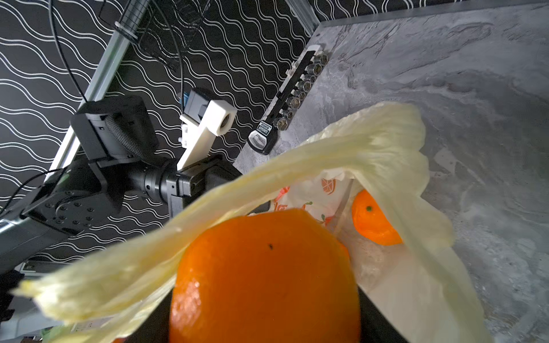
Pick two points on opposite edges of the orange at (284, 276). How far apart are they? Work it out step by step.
True span ≈ 6.2 cm
Opposite edges: (177, 276), (353, 276)
Span in the image = 353 - 177 = 176 px
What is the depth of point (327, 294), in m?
0.061
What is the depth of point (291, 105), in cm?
52.1
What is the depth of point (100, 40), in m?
0.427
